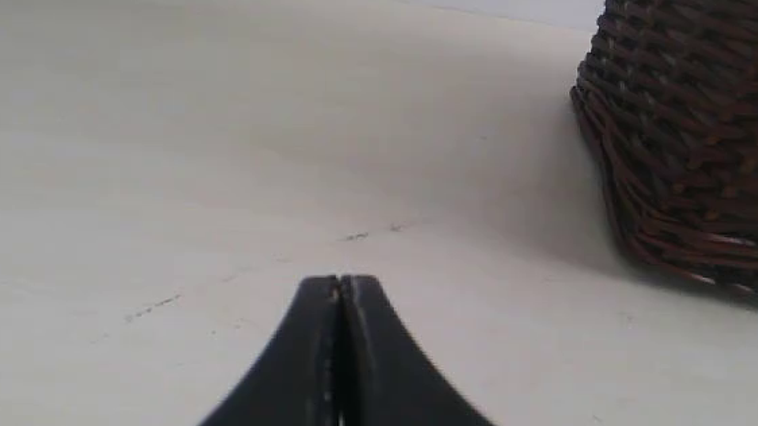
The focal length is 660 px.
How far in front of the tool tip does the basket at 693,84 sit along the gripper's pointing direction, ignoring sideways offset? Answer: 25.3 centimetres
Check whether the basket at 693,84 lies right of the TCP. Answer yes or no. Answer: Yes
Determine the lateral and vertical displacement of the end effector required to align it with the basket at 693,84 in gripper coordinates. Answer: Right 19.4 centimetres, then down 2.4 centimetres
